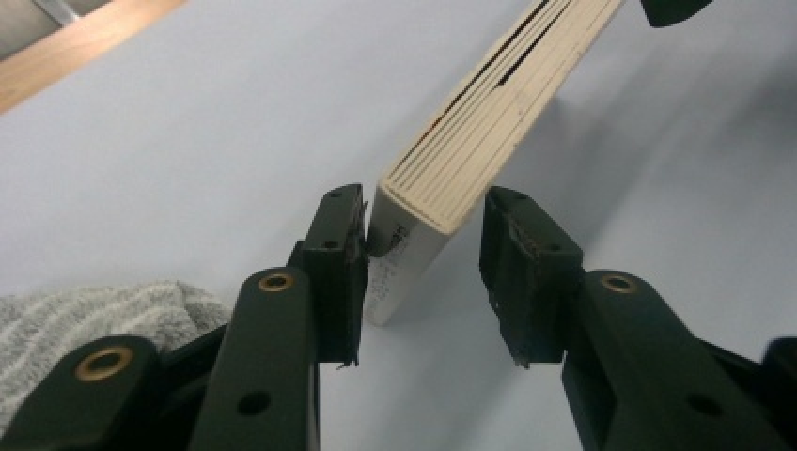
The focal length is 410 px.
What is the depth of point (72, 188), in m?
0.232
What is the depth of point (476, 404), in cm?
16.8
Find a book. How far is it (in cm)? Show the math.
Location: (489, 123)
Edge pixels: (435, 114), (503, 167)
Apparent span = sqrt((503 - 435)^2 + (167 - 114)^2) = 86 px
Physical span: about 2.1 cm
Depth = focal length * physical span / apparent span = 410 * 2.1 / 86 = 10.0 cm
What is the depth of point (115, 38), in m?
0.327
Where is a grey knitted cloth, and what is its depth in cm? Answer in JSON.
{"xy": [85, 324], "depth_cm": 13.9}
